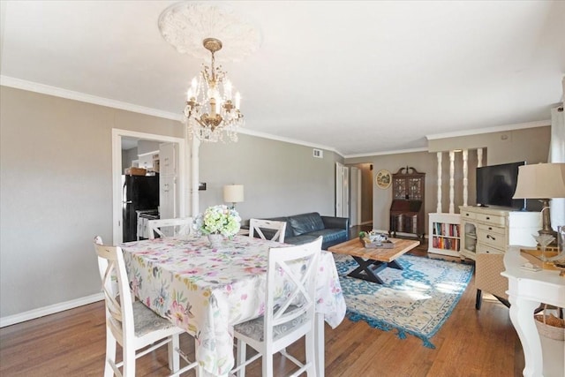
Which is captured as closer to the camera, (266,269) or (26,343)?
(266,269)

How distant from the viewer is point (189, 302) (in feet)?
4.42

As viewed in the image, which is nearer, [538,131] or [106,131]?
[106,131]

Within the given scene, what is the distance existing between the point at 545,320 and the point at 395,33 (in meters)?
2.41

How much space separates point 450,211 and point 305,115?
374cm

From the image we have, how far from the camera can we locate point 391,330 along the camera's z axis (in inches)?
96.8

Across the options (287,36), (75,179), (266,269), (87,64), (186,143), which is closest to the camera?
(266,269)

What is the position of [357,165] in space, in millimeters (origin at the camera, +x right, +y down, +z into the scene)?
(2609, -803, 9172)

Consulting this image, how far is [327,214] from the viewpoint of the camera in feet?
23.2

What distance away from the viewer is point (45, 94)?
279cm

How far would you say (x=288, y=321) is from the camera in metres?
1.57

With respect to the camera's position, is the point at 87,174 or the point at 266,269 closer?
the point at 266,269

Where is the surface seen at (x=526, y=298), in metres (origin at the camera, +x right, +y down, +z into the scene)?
(1.41, 0.64, 1.51)

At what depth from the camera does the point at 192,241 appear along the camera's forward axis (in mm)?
2305

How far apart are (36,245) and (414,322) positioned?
3944 mm

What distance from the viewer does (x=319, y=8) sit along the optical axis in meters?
1.59

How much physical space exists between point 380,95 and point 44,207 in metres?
3.91

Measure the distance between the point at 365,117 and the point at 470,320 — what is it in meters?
2.87

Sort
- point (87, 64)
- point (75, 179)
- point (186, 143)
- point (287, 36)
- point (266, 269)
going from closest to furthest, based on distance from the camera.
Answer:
point (266, 269) < point (287, 36) < point (87, 64) < point (75, 179) < point (186, 143)

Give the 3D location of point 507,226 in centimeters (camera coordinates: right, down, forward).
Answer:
(309, 52, 361)

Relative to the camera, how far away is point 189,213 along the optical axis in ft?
13.2

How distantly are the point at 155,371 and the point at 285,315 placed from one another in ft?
4.08

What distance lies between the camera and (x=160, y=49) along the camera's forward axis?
207 centimetres
